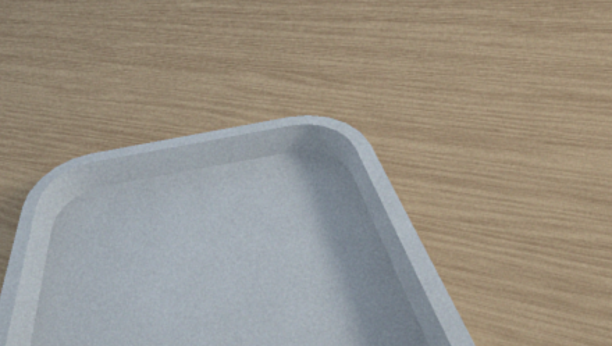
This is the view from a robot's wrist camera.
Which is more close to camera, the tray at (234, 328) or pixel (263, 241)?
the tray at (234, 328)
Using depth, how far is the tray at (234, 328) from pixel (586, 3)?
34.6cm
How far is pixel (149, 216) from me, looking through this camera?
23.4cm
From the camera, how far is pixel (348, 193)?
24.6cm
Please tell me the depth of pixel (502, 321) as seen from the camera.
19.9cm
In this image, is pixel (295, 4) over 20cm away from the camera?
yes
